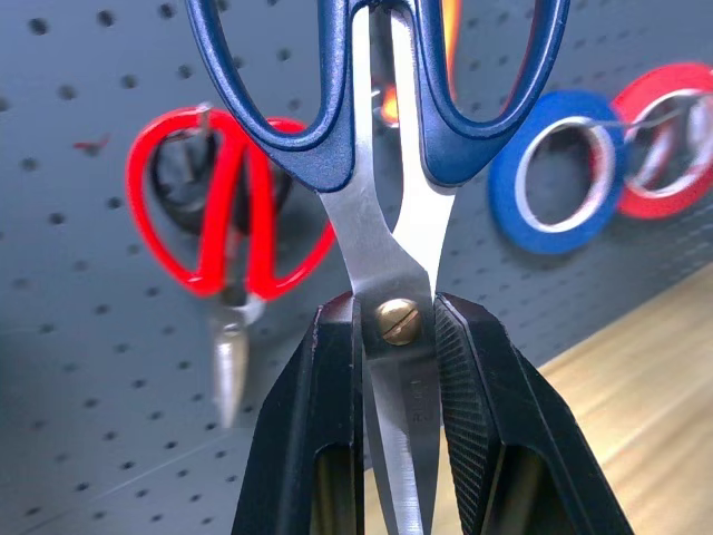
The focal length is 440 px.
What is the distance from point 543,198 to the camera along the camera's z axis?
326 millimetres

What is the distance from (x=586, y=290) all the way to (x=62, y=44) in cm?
41.7

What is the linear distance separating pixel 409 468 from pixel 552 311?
1.076 ft

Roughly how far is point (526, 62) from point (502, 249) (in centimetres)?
25.0

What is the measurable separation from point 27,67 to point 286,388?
0.632ft

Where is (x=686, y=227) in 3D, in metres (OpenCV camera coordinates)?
(0.344, -0.044, 0.448)

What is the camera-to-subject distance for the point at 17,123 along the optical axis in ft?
0.599

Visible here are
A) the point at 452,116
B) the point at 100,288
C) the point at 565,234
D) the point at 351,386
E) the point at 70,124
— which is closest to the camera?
the point at 351,386

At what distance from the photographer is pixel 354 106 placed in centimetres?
8.5

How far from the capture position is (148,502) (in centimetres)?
28.8

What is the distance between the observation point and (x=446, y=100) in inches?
3.44

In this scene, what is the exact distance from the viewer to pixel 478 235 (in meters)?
0.313

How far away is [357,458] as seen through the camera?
0.061 metres

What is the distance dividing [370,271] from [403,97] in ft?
0.119

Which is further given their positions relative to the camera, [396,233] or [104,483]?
[104,483]

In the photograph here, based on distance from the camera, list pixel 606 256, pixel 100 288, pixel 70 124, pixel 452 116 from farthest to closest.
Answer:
1. pixel 606 256
2. pixel 100 288
3. pixel 70 124
4. pixel 452 116

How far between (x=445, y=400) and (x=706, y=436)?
0.361 m

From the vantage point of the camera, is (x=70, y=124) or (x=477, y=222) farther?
(x=477, y=222)

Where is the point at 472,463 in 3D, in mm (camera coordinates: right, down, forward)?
(19, 31, 69)

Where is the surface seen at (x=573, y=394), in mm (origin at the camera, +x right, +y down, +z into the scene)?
(190, 108, 378)

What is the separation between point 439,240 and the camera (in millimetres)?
94

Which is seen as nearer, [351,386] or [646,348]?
[351,386]

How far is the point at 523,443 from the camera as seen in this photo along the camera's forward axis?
61 millimetres
